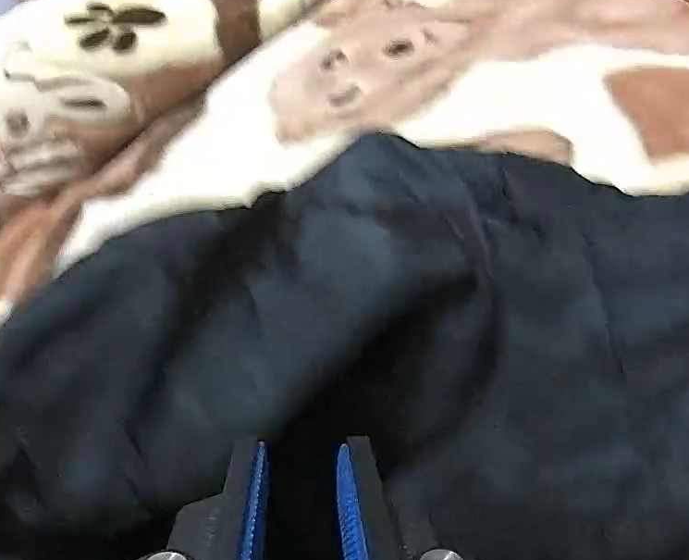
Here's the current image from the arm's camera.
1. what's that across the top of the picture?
a patterned fleecy blanket
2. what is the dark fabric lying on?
it's lying on the brown and cream blanket.
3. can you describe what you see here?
a rumpled piece of dark navy or black fabric fills most of the view, with a brown and cream patterned blanket behind it. two gripper jaws with blue inner pads poke in from the bottom edge, and they're open with nothing clearly held between them.
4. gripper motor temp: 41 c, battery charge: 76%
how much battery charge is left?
the battery is at 76%.
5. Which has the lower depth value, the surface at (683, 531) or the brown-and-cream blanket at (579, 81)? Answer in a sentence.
Of the surface at (683, 531) and the brown-and-cream blanket at (579, 81), the one in front from the camera's view is the surface at (683, 531).
